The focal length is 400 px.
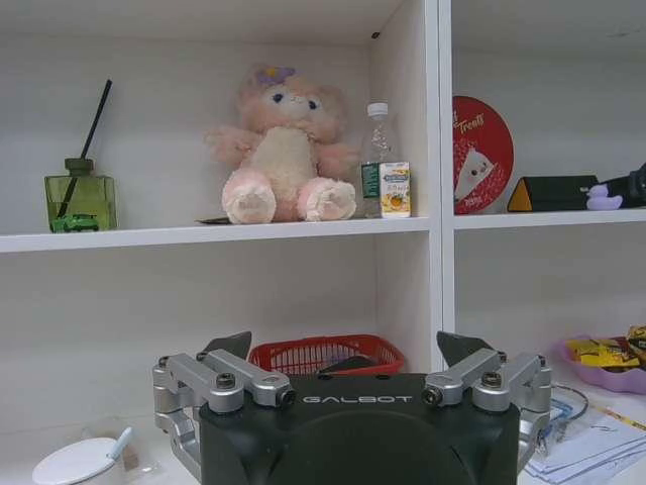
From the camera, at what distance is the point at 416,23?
55.2 centimetres

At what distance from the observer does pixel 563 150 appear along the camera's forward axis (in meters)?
0.86

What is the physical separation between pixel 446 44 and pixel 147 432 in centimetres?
75.0

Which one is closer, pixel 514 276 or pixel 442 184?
pixel 442 184

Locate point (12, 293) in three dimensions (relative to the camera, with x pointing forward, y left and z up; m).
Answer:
(0.665, 0.528, -0.078)

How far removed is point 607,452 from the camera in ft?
1.81

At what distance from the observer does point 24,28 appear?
2.044 ft

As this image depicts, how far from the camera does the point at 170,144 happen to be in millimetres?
697

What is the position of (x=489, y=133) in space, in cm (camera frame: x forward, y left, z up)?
(73.6, -30.6, 21.2)

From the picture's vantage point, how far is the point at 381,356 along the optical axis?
74.5 centimetres

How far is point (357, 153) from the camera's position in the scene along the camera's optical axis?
2.144ft

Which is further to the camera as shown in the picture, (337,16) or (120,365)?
(120,365)

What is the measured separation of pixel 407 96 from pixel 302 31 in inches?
9.06

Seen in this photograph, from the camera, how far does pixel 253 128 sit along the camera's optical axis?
0.66 meters

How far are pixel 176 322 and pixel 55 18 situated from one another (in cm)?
51.8

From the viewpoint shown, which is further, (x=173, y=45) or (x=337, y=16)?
(x=173, y=45)

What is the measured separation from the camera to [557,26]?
69.0 cm

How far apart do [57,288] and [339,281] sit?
0.50m

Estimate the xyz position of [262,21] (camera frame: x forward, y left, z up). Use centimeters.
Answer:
(63.6, 10.0, 36.4)

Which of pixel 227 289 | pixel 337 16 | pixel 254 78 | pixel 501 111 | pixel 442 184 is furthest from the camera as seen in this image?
pixel 501 111

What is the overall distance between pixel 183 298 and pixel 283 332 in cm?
19.6

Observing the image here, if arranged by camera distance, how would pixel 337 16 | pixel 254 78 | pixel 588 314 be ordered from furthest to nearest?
pixel 588 314
pixel 254 78
pixel 337 16

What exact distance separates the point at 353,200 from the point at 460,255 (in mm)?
365
